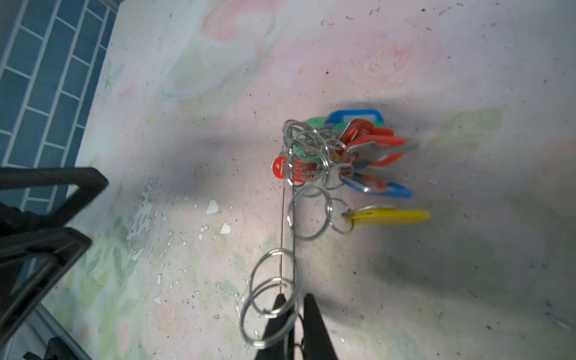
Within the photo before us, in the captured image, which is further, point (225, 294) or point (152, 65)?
point (152, 65)

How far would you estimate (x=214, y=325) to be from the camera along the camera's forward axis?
0.224 metres

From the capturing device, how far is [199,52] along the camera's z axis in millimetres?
331

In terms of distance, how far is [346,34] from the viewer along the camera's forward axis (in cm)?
21.5

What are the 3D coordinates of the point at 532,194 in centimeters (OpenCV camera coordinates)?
(15.7, 0.4, 13.3)

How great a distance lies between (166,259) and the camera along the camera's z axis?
0.908ft

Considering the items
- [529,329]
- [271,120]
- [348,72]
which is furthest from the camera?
[271,120]

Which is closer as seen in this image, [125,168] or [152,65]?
[125,168]

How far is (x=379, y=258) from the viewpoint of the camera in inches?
6.49

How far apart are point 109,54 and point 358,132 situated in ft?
2.208

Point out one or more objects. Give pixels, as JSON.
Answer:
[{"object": "yellow tag", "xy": [390, 217]}]

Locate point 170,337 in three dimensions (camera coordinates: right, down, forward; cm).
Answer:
(-15.1, 17.2, 24.9)

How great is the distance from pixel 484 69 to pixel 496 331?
175 mm

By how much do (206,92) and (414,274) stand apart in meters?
0.331

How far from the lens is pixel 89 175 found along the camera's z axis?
118 mm

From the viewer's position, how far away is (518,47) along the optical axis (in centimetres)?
15.0

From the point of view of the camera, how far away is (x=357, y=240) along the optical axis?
6.87 inches

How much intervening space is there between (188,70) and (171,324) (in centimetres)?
35.3
